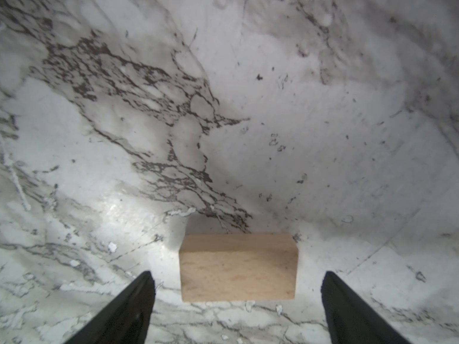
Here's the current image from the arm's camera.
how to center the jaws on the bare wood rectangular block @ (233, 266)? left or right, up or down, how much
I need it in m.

0.002 meters left, then 0.003 meters up

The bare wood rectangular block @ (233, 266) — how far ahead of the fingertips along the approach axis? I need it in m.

0.007 meters

